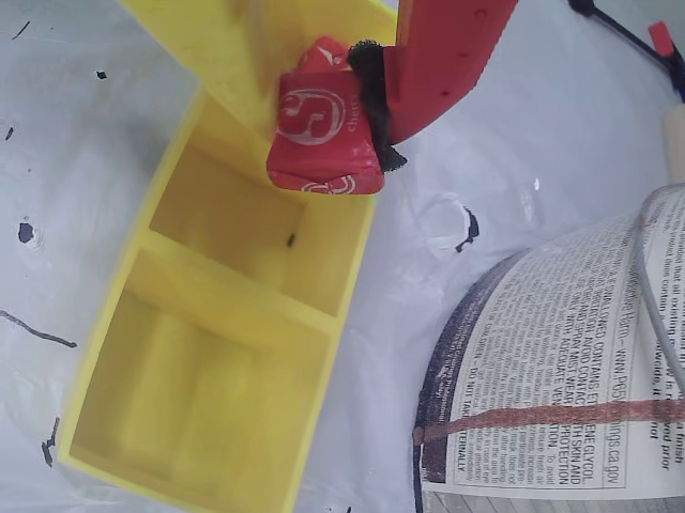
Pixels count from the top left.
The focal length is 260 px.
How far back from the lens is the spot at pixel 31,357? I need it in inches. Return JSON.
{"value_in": 5.6}

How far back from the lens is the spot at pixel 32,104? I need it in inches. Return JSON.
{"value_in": 6.3}

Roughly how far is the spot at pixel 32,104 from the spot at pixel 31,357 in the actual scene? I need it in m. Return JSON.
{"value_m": 0.155}

